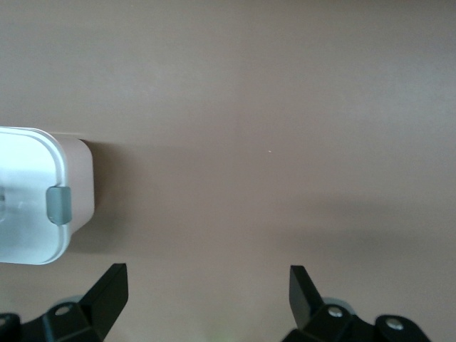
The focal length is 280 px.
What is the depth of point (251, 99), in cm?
56.3
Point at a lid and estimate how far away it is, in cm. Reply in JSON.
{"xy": [35, 196], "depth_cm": 45.2}
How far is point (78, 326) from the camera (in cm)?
10.4
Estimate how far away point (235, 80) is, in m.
0.558
